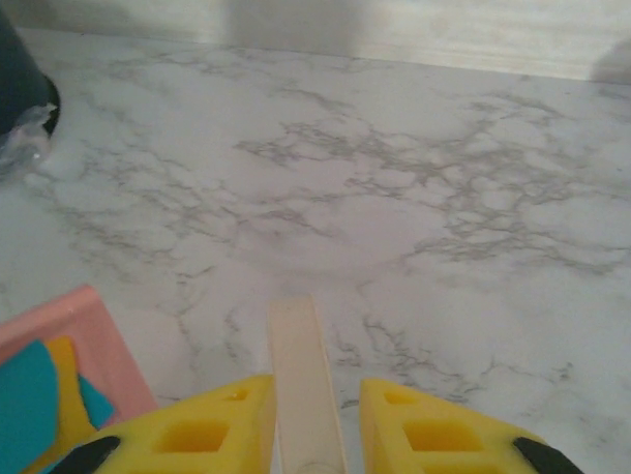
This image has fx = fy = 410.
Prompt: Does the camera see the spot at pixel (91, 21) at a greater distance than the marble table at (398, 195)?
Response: yes

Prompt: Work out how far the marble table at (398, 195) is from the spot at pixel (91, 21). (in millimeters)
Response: 437 mm

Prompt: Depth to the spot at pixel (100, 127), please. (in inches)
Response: 16.3 in

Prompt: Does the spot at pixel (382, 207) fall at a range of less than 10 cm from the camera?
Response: no

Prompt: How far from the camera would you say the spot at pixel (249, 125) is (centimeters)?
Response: 41.9 cm

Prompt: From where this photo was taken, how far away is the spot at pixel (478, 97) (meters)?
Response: 0.448 m

